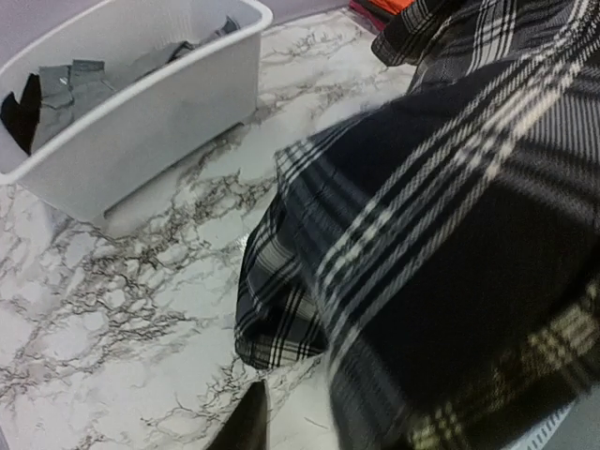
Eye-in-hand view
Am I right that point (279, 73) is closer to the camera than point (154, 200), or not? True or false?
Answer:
false
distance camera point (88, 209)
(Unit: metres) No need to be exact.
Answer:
0.32 m
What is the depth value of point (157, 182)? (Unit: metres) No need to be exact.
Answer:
0.39 m
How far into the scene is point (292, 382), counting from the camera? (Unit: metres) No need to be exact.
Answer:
0.31 m
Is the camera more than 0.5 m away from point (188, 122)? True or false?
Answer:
false
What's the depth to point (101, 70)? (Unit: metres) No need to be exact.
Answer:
0.39 m
